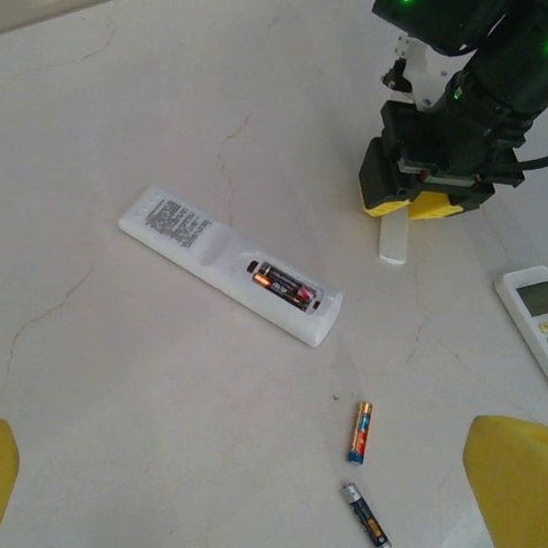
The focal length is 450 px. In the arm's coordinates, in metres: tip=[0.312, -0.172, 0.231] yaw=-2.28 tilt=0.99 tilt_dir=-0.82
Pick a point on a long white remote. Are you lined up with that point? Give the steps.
Long white remote: at (296, 301)
Spot straight below the gripper: (185, 503)
Error right in the image: about 0.075 m
Error up in the image: about 0.133 m
Image right, in the arm's axes = (cos(yaw), sin(yaw)) = (cos(-2.28), sin(-2.28)) = (-0.651, -0.759)
Image up, in the arm's axes = (-sin(yaw), cos(yaw)) = (0.759, -0.651)
Move = error right * image right + error up * image up = 0.075 * (-0.651, -0.759) + 0.133 * (0.759, -0.651) = (0.052, -0.144) m
Goal = tip + move = (0.312, -0.172) + (0.052, -0.144) = (0.364, -0.316) m
Distance to move = sqrt(0.052^2 + (-0.144)^2) = 0.153 m
Lined up (within 0.02 m)? 0.153 >= 0.02, so no
